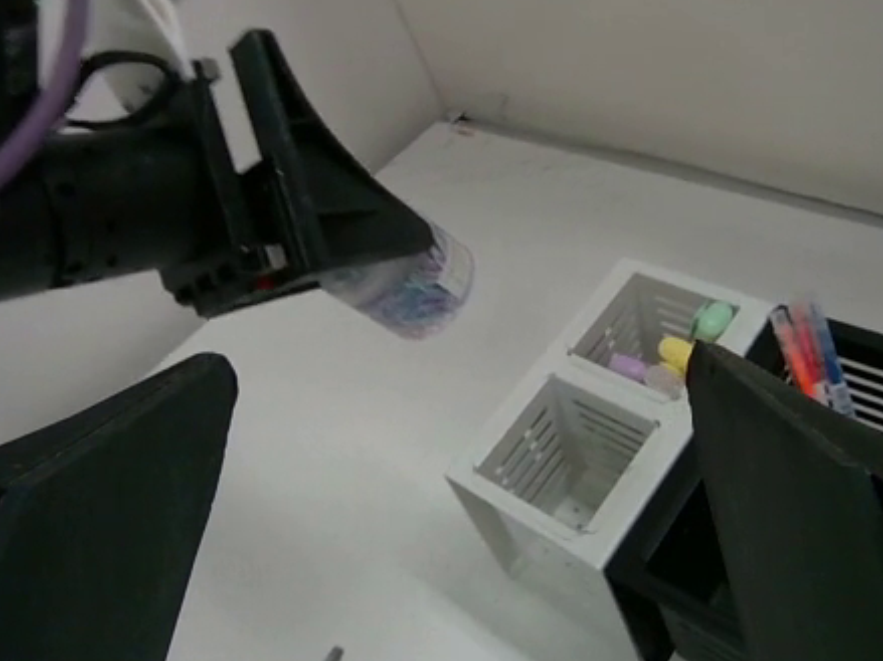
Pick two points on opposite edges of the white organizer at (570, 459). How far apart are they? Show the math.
True size ≈ 22.3 cm
Opposite edges: (521, 573), (667, 271)
Size in pixels = √((667 − 521)² + (573 − 271)²) = 335 px
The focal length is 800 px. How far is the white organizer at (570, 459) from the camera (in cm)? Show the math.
Distance from the camera = focal length × true size ÷ size in pixels = 800 × 22.3 ÷ 335 = 53.3 cm
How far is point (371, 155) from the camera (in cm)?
97.3
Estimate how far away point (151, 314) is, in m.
0.822
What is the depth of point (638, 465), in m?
0.410
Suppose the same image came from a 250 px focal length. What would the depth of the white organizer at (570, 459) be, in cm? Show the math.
Distance from the camera = focal length × true size ÷ size in pixels = 250 × 22.3 ÷ 335 = 16.6 cm
